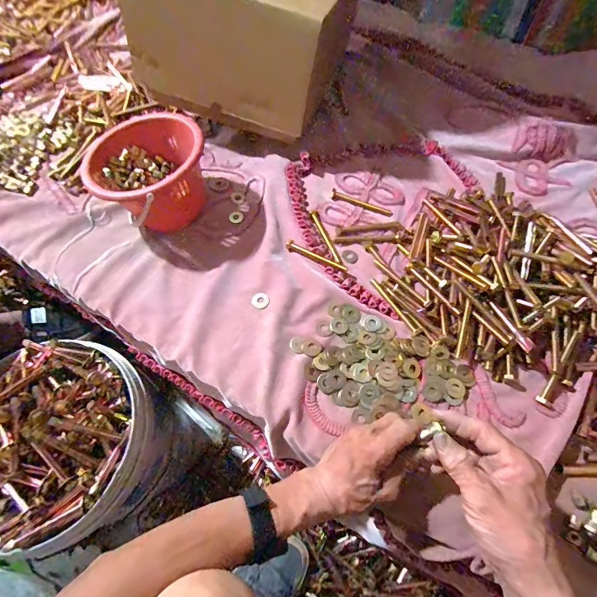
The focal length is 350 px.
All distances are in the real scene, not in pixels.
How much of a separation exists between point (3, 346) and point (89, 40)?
28.26 inches

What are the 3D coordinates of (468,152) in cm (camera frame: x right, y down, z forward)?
(31.1, -26.7, 64.2)

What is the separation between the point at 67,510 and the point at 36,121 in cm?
70.1

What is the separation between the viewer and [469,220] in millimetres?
560

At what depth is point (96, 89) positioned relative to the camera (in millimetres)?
739

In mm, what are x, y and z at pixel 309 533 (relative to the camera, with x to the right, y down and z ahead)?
(20, 437, 652)

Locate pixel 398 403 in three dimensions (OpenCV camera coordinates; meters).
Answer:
(0.127, 0.134, 0.446)

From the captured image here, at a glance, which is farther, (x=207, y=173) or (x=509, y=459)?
(x=207, y=173)

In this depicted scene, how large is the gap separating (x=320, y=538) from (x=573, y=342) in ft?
1.757

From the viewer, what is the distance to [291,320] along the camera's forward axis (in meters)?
0.492

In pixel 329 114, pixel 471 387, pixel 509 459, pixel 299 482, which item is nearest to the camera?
pixel 509 459

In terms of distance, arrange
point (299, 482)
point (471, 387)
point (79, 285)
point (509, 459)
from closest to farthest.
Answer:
1. point (509, 459)
2. point (299, 482)
3. point (471, 387)
4. point (79, 285)

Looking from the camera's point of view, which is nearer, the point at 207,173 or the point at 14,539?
the point at 14,539

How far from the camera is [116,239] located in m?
0.567

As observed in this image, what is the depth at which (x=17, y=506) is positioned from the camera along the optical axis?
0.495 m

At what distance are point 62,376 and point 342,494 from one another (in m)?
0.466

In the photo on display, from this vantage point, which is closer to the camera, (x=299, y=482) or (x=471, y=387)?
(x=299, y=482)

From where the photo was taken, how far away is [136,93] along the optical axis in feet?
2.283

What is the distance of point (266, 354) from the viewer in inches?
18.58

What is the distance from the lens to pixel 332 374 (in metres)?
0.462

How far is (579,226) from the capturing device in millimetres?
564

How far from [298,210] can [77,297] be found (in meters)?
0.369

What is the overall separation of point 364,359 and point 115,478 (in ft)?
1.313
